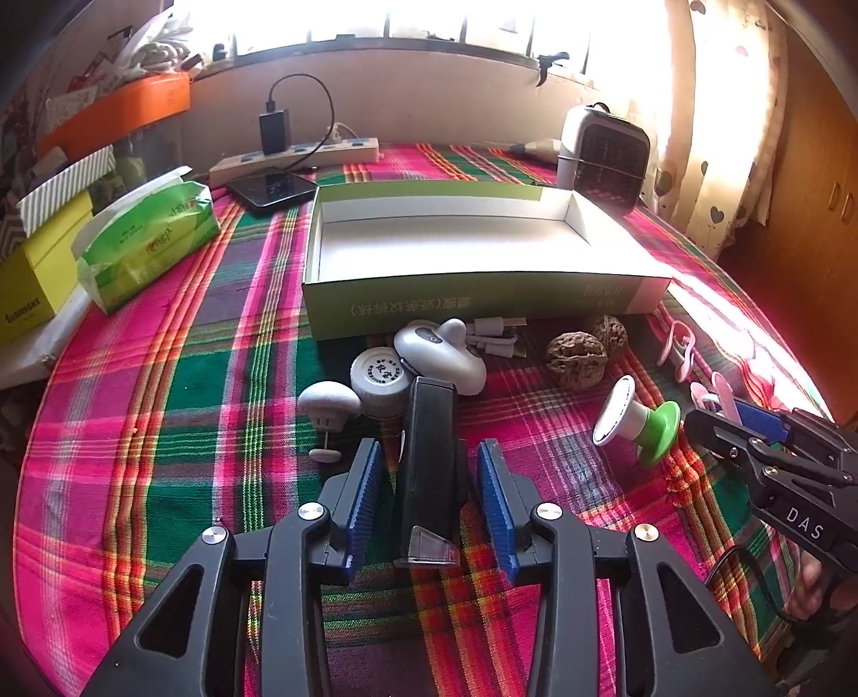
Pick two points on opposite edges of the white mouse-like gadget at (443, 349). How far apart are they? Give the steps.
True size ≈ 4.1 cm
Opposite edges: (402, 328), (486, 371)
Size in pixels = √((486 − 402)² + (371 − 328)²) = 94 px
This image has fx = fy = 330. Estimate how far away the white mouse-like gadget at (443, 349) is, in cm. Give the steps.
Distance = focal length × true size / size in pixels = 330 × 4.1 / 94 = 14.4 cm
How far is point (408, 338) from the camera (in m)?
0.137
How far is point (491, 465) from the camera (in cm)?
10.1
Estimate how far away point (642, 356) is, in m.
0.182
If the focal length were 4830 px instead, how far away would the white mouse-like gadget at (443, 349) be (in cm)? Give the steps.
Distance = focal length × true size / size in pixels = 4830 × 4.1 / 94 = 210.7 cm
